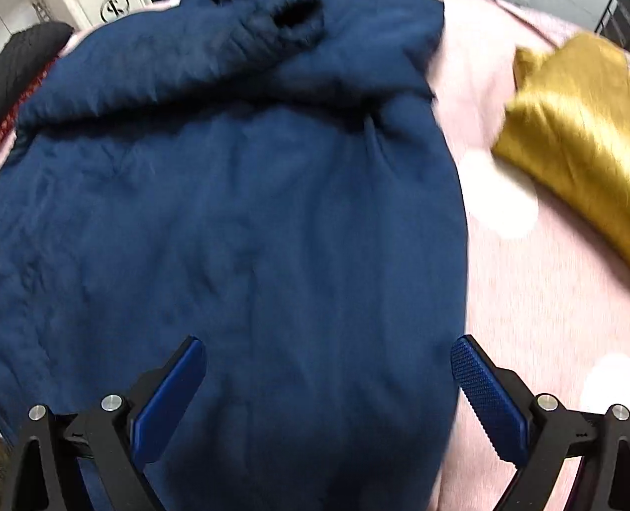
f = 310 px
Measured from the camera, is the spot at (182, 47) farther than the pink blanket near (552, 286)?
Yes.
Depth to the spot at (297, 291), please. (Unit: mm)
Roughly 141 millimetres.
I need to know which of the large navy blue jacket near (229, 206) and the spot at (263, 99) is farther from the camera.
The spot at (263, 99) lies farther out.
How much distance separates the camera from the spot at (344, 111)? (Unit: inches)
Close to 7.8 inches.
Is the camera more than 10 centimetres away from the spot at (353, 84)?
Yes.
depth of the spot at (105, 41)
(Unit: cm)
24.4 centimetres or so.
